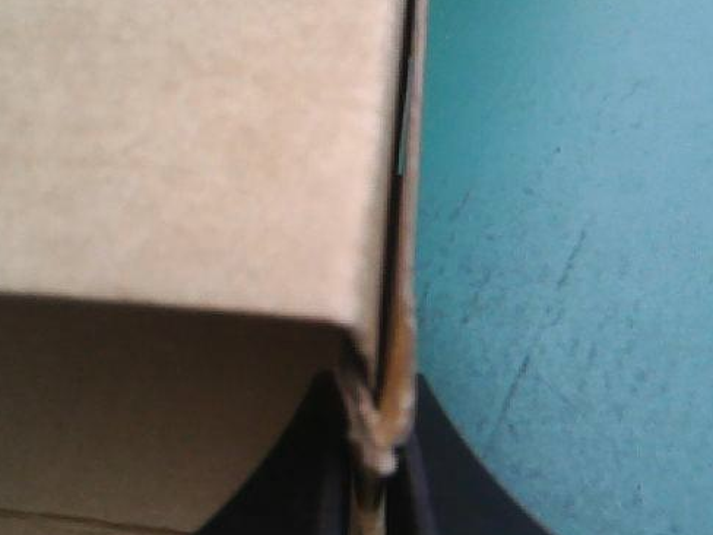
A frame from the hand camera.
- In the actual world, point [665, 41] is how far from point [662, 453]? Tell me briefly.
- Around 16.9 cm, point to point.
- what depth is point [665, 41] at
Answer in a sentence.
- I'd estimate 29.7 cm.
- Depth of point [418, 534] from the viewer? Tell me briefly.
- 7.6 cm, roughly.
- How far is point [662, 453] from me, looking through this camera? Tell me briefly.
- Depth: 23.0 cm.
- Point [593, 334] from point [479, 449], distance? Tell me briefly.
- About 5.6 cm apart.
- point [593, 334] further from lens than point [674, 86]
(yes/no)
- No
